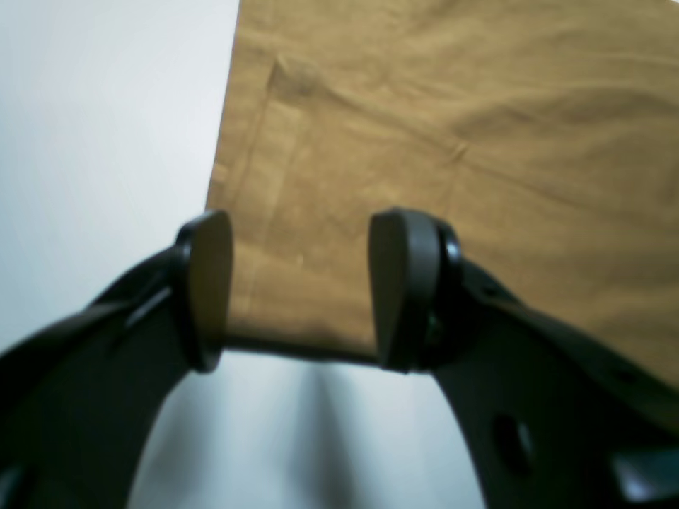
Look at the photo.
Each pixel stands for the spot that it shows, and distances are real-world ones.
[INFO] distance point (447, 206) to point (138, 56): 18 cm.
[INFO] sensor-to-point (77, 285) distance: 16 cm.
[INFO] point (372, 380) ↔ point (78, 126) distance: 19 cm.
